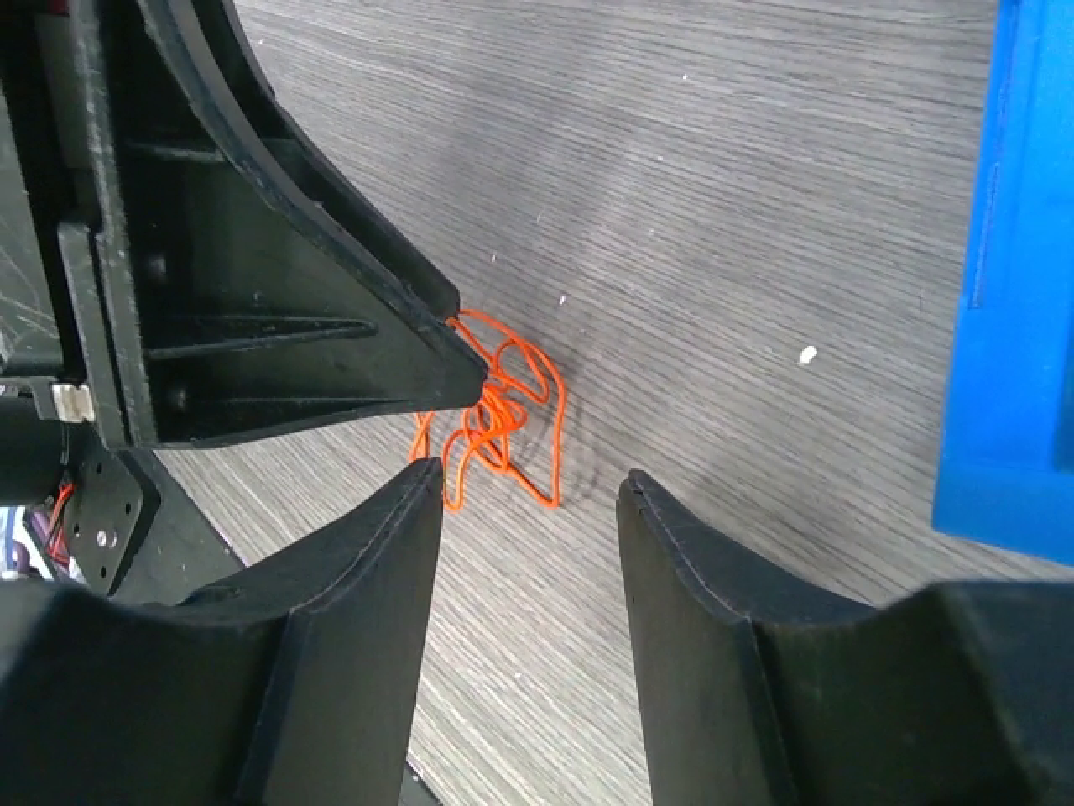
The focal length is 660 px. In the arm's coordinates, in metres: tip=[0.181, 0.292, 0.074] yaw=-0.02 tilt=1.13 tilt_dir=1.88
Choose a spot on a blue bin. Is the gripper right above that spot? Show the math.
Blue bin: pixel (1004, 479)
Going straight down, the gripper lands at: (638, 488)
Offset right in the image ≈ 0.090 m
Offset up in the image ≈ -0.001 m
Image right, in the arm's axes = (cos(yaw), sin(yaw)) = (cos(-0.02), sin(-0.02)) = (1.000, -0.020)
Image up, in the arm's axes = (-sin(yaw), cos(yaw)) = (0.020, 1.000)
Move = offset right × image right + offset up × image up = 0.090 × (1.000, -0.020) + (-0.001) × (0.020, 1.000) = (0.090, -0.003) m
Goal = tip + move = (0.181, 0.292) + (0.090, -0.003) = (0.271, 0.289) m
Length of the move = √(0.090² + (-0.003)²) = 0.090 m
Lined up (within 0.02 m)? 0.090 ≥ 0.02, so no
